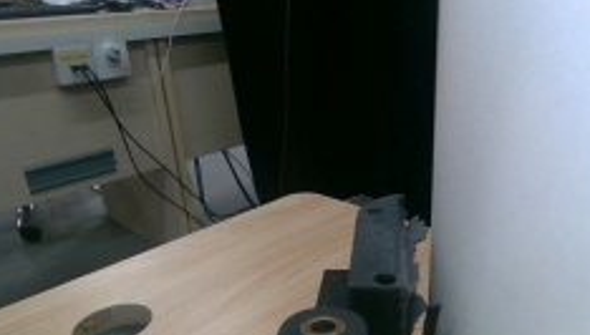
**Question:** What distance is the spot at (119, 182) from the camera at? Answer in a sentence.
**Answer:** The depth is 1.94 meters.

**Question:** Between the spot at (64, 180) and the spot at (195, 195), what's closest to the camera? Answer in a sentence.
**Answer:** The closer one is the spot at (64, 180).

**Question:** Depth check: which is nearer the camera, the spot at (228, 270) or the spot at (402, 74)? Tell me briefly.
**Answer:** The spot at (228, 270), by the look of it.

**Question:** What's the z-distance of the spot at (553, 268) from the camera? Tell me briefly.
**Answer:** Close to 0.06 meters.

